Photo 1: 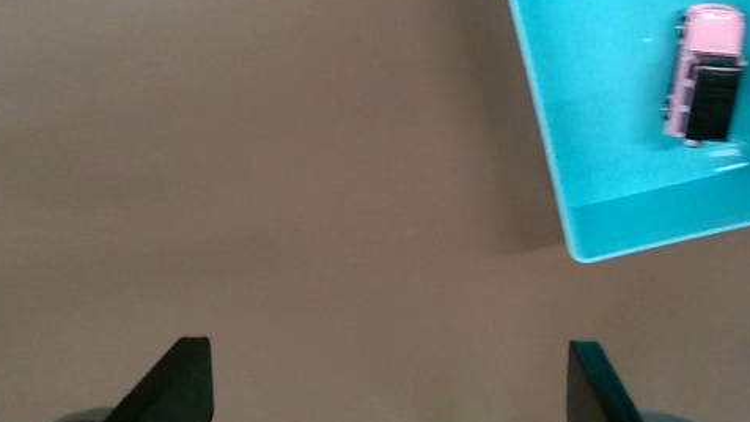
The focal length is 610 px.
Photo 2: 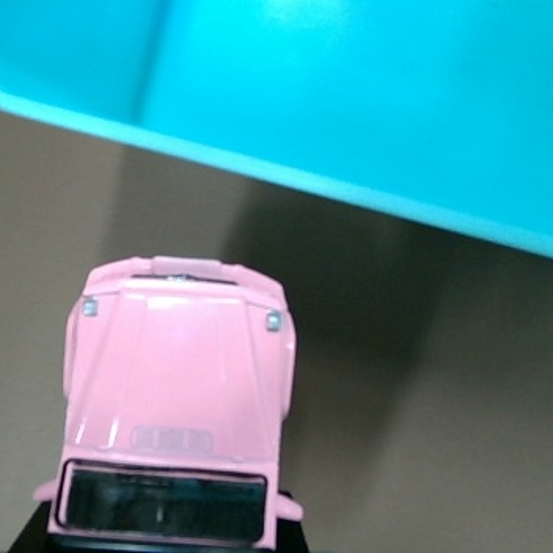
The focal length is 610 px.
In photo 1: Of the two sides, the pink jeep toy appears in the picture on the right.
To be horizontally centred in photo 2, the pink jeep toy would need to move right.
